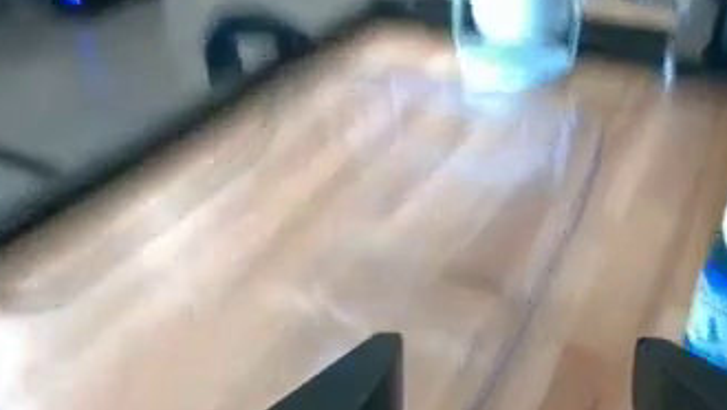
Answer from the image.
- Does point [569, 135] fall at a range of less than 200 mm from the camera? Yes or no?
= No
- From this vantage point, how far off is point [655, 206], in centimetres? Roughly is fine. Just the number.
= 47
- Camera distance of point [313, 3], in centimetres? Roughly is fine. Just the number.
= 380
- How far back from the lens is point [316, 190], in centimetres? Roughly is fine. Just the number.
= 51
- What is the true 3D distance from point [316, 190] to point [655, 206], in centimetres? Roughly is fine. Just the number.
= 24
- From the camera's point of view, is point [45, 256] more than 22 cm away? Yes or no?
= Yes
